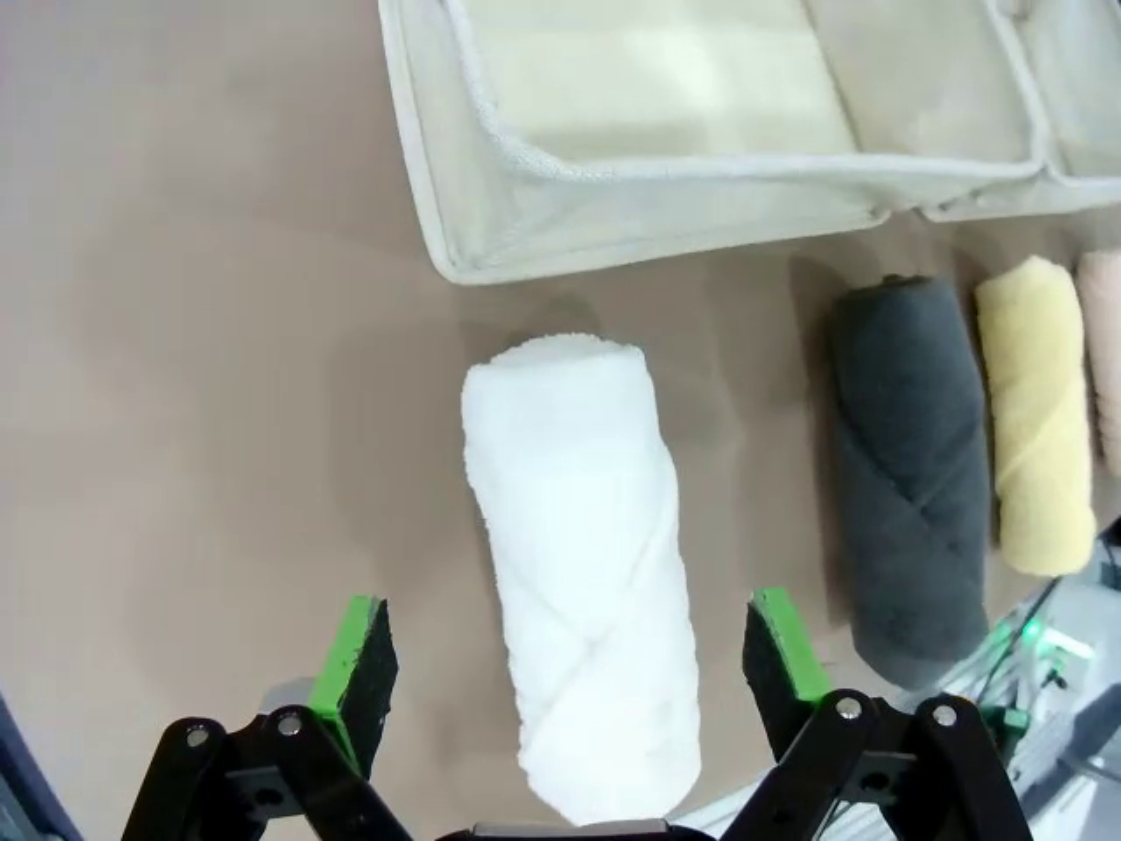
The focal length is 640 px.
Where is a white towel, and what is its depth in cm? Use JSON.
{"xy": [578, 612], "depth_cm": 23.0}
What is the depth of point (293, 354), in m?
0.265
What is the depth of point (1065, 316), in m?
0.319
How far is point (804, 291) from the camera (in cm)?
34.0
